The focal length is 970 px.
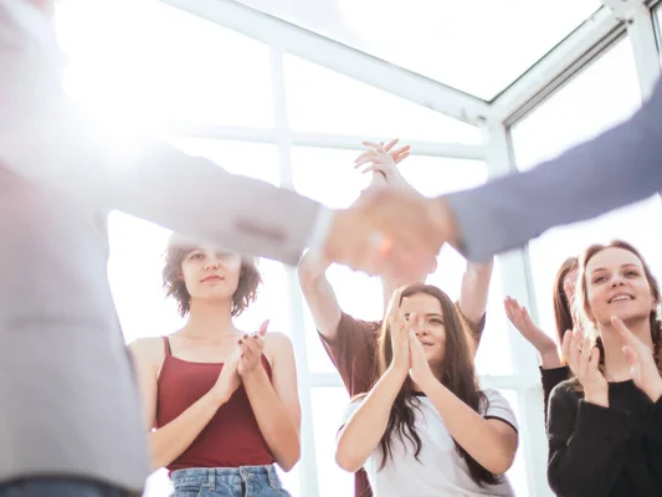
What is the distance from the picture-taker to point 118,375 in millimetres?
743

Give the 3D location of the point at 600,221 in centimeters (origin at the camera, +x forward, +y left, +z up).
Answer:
(393, -109, 11)

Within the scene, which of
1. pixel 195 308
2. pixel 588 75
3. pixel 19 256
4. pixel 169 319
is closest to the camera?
pixel 19 256

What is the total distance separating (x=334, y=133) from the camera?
13.9 feet

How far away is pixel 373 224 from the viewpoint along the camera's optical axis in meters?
1.16

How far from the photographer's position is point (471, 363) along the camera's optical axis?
8.57 ft

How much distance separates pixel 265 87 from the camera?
4.21 meters

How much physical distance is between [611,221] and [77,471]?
339cm

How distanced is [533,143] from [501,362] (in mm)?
1005

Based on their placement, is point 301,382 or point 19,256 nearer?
point 19,256

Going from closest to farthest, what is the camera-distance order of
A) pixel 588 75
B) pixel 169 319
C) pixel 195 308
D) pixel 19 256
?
pixel 19 256, pixel 195 308, pixel 169 319, pixel 588 75

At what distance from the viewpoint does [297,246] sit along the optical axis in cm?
101

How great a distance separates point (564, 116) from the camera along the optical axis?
4.20m

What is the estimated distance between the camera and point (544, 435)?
13.5 feet

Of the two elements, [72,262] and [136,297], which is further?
[136,297]

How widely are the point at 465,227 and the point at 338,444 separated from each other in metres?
1.45

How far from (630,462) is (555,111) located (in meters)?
2.35

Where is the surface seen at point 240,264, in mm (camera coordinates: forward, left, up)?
(2656, 249, -43)

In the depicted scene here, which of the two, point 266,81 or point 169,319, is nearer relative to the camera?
point 169,319

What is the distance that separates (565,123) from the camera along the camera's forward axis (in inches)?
165

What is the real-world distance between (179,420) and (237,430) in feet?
0.48

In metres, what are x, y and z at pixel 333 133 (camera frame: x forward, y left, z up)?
(4.23, -0.01, 0.50)

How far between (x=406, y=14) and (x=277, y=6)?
58 cm
